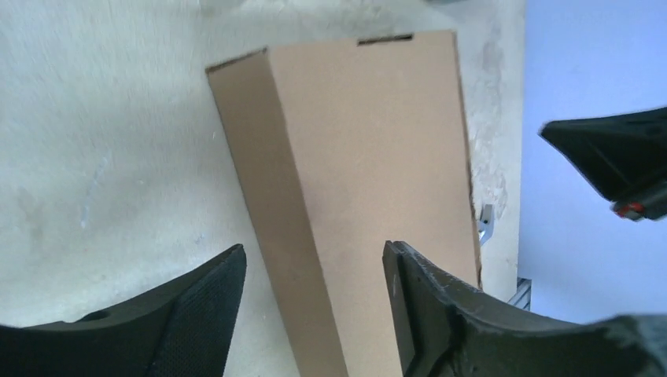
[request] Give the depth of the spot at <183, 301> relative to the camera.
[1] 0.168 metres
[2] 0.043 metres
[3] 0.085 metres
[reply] 3
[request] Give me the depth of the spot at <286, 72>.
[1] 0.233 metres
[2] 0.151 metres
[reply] 2
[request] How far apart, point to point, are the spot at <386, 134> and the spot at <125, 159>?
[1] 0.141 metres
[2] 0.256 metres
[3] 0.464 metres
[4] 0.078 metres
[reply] 1
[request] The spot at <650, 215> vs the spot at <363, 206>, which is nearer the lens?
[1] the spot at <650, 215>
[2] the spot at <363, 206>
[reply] 2
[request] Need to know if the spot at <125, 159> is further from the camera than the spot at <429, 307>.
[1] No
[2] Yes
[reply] 2
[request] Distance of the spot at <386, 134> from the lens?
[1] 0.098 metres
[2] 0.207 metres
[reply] 2
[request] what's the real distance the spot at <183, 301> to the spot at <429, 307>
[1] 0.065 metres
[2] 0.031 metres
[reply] 1
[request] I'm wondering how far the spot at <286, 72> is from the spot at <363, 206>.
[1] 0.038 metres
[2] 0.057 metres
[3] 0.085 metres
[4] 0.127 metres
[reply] 3
